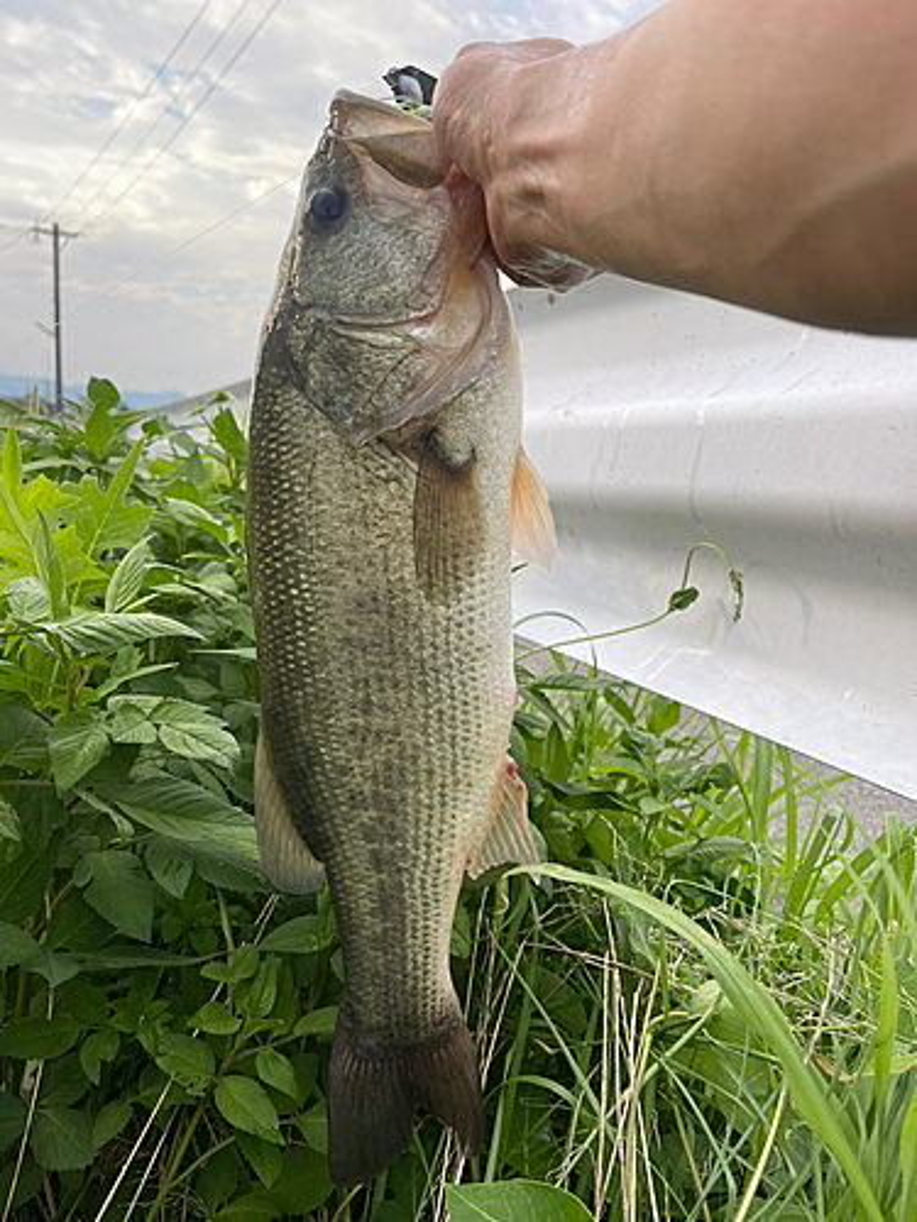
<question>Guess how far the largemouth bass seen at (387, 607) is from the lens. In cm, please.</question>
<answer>That's 57.3 centimetres.</answer>
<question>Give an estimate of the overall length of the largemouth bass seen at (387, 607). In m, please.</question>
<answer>0.420 metres, roughly.</answer>
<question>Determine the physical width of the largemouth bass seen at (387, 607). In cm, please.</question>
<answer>Around 11.8 centimetres across.</answer>
